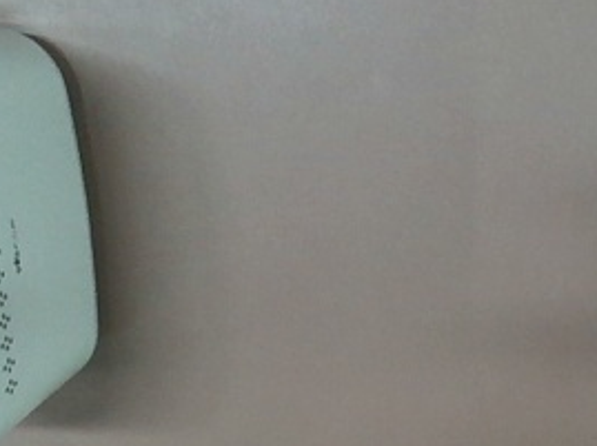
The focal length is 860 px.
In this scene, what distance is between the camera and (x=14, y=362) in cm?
52.5

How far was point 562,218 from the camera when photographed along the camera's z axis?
0.582 meters

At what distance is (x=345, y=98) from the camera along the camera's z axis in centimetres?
59.5

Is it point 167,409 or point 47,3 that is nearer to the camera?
point 47,3

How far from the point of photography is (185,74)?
0.612 meters

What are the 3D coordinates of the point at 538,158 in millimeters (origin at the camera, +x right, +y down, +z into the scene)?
(165, -44, 578)

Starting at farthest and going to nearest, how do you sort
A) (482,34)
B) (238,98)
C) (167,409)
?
(167,409)
(238,98)
(482,34)

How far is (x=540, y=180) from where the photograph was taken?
0.580 metres

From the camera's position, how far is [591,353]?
1.955ft

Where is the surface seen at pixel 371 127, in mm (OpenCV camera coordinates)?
(52, -65, 595)

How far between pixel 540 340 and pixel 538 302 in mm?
28

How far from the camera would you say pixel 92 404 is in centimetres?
67.2

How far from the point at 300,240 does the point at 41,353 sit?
0.609 feet

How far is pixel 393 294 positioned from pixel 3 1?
1.087 feet

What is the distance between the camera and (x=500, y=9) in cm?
56.6

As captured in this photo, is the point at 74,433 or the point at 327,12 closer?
the point at 327,12

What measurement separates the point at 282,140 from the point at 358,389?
7.44 inches

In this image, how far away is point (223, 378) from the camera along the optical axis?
65.0 cm

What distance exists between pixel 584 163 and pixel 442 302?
0.140m

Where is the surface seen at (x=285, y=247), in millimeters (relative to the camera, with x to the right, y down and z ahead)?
(-8, 18, 622)

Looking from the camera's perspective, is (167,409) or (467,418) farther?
(167,409)

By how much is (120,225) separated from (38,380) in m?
0.131

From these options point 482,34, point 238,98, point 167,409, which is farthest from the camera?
point 167,409
